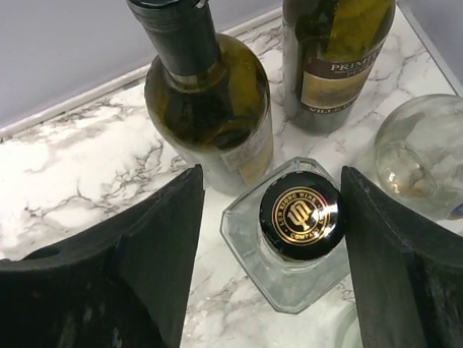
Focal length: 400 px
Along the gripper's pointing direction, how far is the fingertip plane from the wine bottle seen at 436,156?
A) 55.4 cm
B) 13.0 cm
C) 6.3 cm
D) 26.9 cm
C
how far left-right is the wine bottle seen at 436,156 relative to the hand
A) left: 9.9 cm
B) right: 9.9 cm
B
